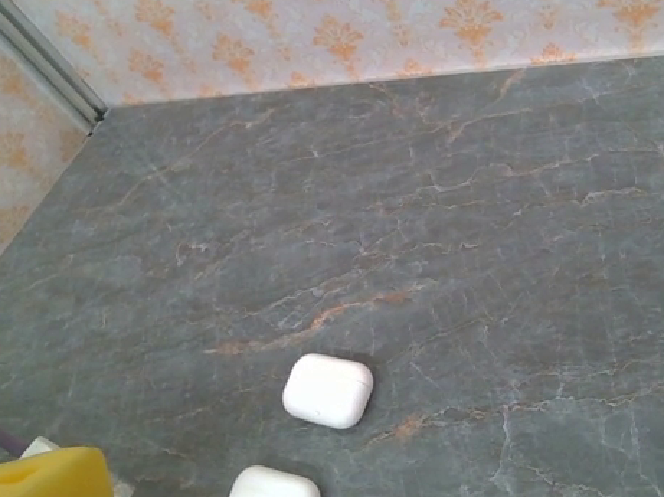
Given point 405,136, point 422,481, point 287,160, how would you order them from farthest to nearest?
point 287,160
point 405,136
point 422,481

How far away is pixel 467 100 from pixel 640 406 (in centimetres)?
31.2

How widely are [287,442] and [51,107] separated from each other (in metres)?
0.65

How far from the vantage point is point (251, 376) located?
0.42m

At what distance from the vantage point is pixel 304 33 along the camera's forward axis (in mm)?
602

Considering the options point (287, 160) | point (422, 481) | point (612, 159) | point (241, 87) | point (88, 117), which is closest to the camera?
point (422, 481)

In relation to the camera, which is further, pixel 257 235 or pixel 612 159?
pixel 257 235

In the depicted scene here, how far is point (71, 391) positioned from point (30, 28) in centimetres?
50.7

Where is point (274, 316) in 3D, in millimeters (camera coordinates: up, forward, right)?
(-53, 448, -44)

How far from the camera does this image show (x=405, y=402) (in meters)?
0.36

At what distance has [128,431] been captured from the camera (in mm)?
440

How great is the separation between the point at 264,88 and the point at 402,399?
46.1 cm

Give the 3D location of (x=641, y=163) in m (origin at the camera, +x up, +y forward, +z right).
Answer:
(0.062, 0.387, 0.224)

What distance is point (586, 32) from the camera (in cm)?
47.9

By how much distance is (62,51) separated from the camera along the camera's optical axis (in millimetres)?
785

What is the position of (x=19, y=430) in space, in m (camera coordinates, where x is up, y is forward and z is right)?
(-0.152, 0.492, -0.260)

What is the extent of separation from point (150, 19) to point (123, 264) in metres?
0.30

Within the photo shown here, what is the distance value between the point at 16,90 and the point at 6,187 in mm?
129

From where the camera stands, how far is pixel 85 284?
57.8cm

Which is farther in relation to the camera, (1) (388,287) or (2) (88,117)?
(2) (88,117)

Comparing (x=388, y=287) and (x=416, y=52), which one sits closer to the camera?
(x=388, y=287)

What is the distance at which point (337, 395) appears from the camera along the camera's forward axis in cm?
35.9

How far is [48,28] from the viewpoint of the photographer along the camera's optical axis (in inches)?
29.79
